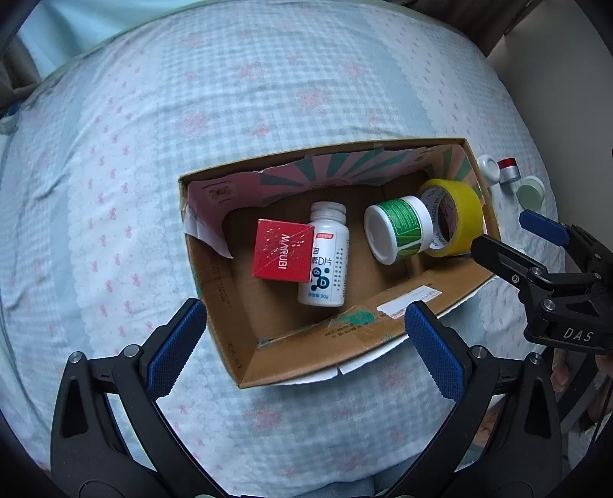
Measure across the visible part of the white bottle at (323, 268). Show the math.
Actual size: about 10.6 cm
Edges: (320, 306), (329, 202)
Apparent size = sqrt((329 - 320)^2 + (306 - 202)^2) = 104 px
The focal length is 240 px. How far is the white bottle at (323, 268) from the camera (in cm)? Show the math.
Distance from the camera = focal length * actual size / apparent size = 240 * 10.6 / 104 = 24.5 cm
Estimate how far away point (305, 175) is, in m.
0.223
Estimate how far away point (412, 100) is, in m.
0.331
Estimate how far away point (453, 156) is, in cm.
24.8
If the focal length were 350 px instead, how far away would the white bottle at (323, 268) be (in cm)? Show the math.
Distance from the camera = focal length * actual size / apparent size = 350 * 10.6 / 104 = 35.7 cm
